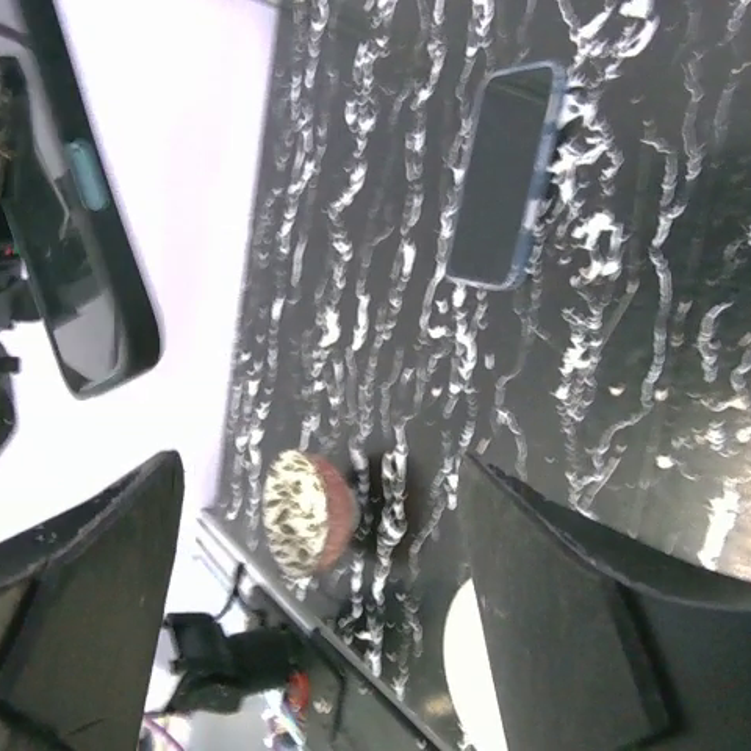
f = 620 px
Still short of the phone at pixel [520, 100] after the jaws advance 60 centimetres straight ahead?
Answer:
No.
To center the gripper on the phone at pixel [520, 100], go left or right?
Answer:
To line up with the phone at pixel [520, 100], the gripper must shift right.
